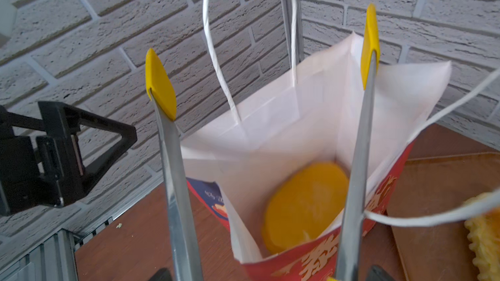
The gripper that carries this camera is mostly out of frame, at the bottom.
(1) How far left/right must the TCP travel to sit in line with the brown tray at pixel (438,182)?
Solution: 0.287 meters right.
(2) Give the depth of the brown tray relative to the camera.
Solution: 0.383 meters.
